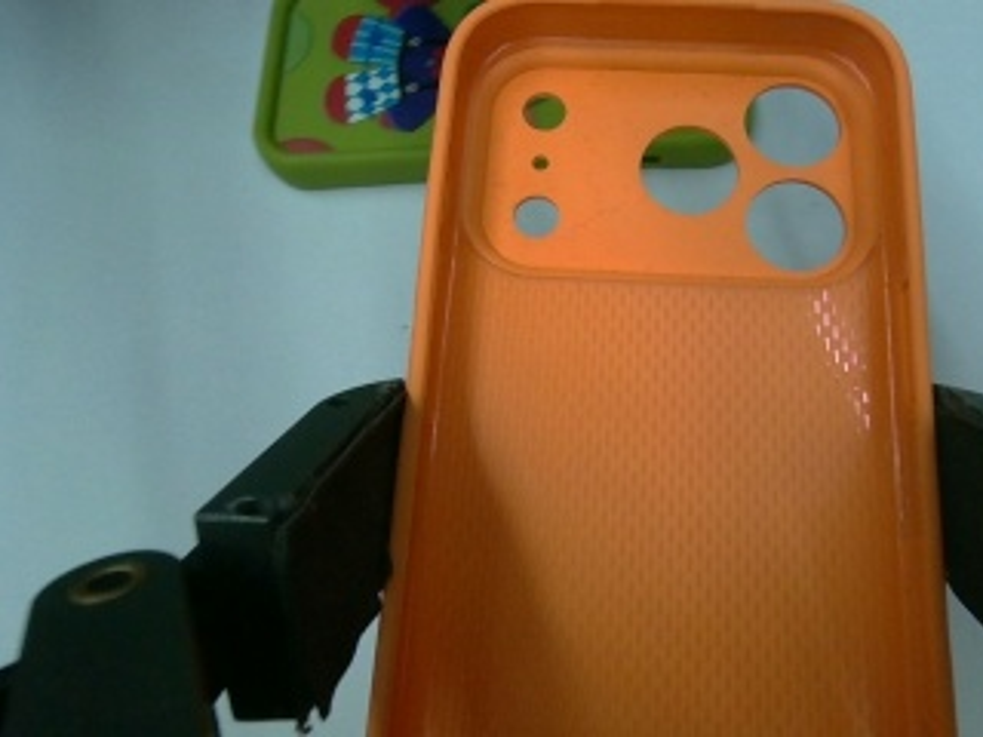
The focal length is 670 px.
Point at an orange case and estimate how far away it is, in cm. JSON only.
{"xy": [671, 578], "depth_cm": 8.4}
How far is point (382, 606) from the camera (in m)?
0.080
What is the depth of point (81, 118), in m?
0.218
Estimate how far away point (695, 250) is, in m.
0.095
